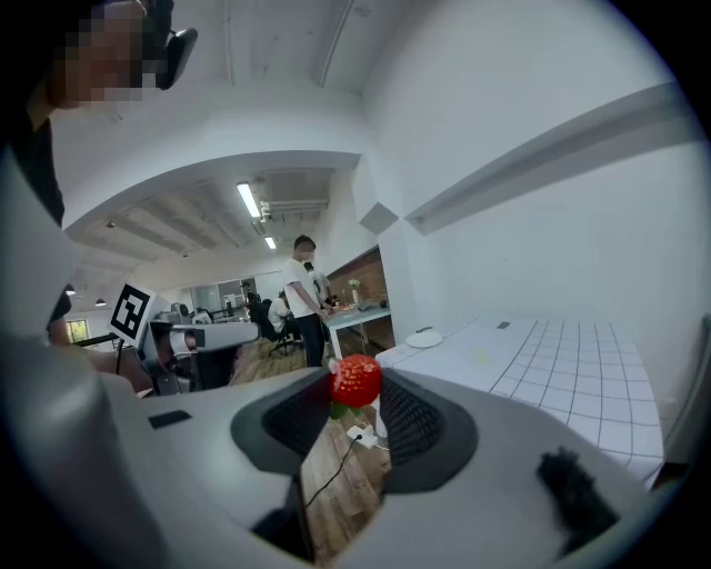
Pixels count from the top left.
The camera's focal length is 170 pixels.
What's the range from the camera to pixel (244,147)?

0.922 m

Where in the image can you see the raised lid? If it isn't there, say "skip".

skip

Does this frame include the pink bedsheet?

no

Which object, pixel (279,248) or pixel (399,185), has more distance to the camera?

pixel (279,248)

